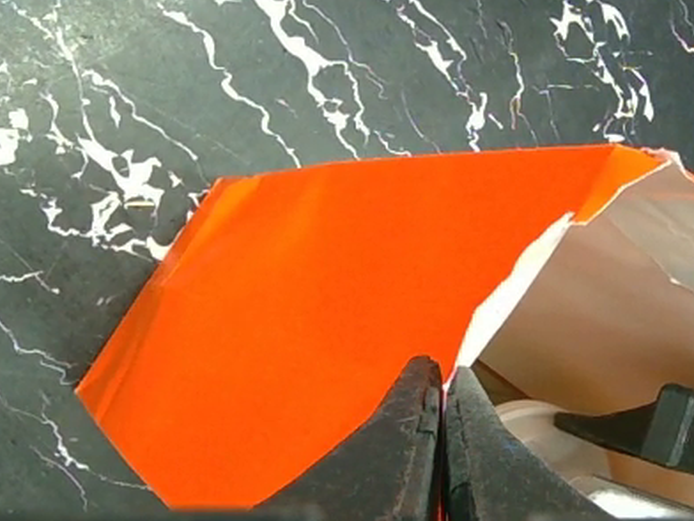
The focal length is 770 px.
**At what distance from the camera does the surface at (323, 4) appear?**
37 cm

**At what distance from the camera does the surface at (438, 456) appear?**
10 cm

**At what distance from the camera does the surface at (64, 59) appear?**
33 cm

